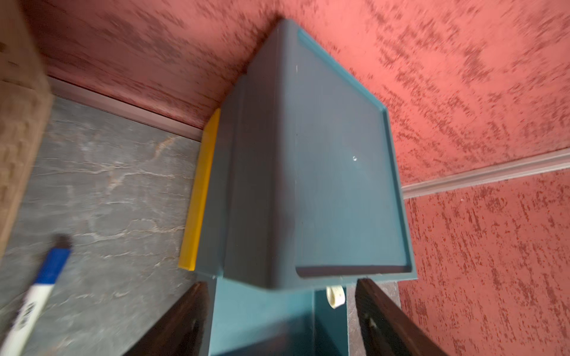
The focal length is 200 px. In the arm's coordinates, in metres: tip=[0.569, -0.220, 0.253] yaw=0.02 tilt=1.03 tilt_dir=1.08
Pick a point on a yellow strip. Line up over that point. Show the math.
Yellow strip: pixel (201, 190)
Where the gripper would land: (262, 286)
Offset right in the image: about 0.005 m (measured in the arm's xy plane; from this camera angle, the point appears left of the landing spot)
Offset up in the image: about 0.091 m
Image right, in the arm's axes = (cos(yaw), sin(yaw)) = (cos(0.02), sin(0.02)) = (1.000, 0.020)
Image up, in the arm's axes = (-sin(yaw), cos(yaw)) = (-0.020, 1.000)
Move = offset right * image right + offset up * image up = 0.005 * (1.000, 0.020) + 0.091 * (-0.020, 1.000) = (0.003, 0.091) m
New position = tip + move = (0.569, -0.220) + (0.003, 0.091) = (0.572, -0.129) m
Length of the move = sqrt(0.003^2 + 0.091^2) = 0.091 m
Lined up before moving (within 0.02 m)? 0.091 >= 0.02, so no
